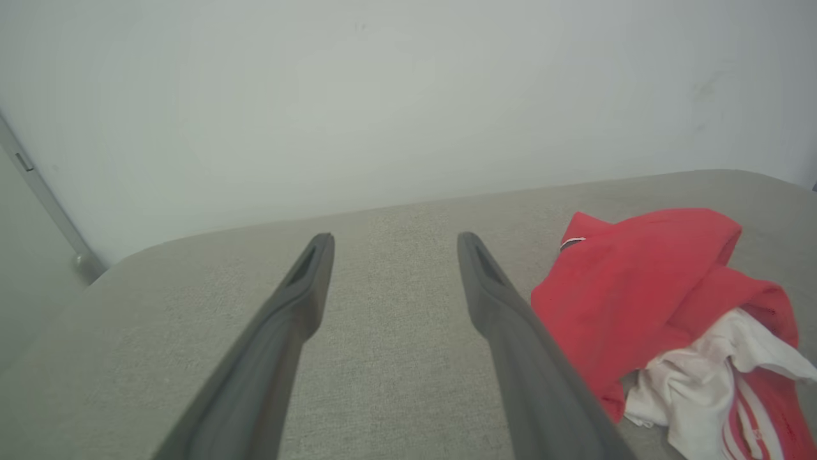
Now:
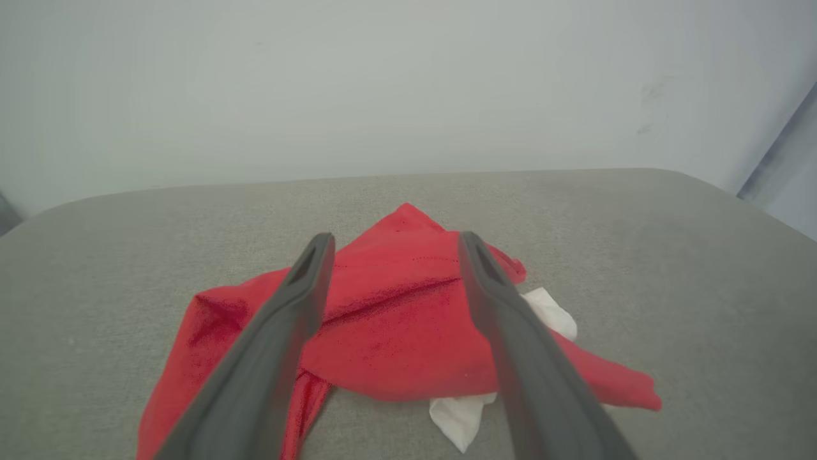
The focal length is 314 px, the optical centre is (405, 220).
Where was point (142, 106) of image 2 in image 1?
[206, 155]
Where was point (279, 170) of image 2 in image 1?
[330, 203]
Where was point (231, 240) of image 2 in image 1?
hidden
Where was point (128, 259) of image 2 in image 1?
[209, 298]
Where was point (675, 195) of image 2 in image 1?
[745, 197]
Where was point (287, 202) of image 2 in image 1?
[345, 235]
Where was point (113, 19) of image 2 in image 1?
[179, 81]
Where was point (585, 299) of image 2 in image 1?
hidden
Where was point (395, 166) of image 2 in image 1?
[439, 190]
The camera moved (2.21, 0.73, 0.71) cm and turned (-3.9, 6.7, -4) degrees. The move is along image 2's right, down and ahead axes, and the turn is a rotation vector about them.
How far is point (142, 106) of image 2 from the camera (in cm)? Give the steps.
In image 1: (206, 155)
Lens distortion: too large to triangulate
Depth by eye ~ 52.6 cm
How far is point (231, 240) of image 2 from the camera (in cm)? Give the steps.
In image 1: hidden, so can't triangulate
Depth by eye ~ 32.5 cm
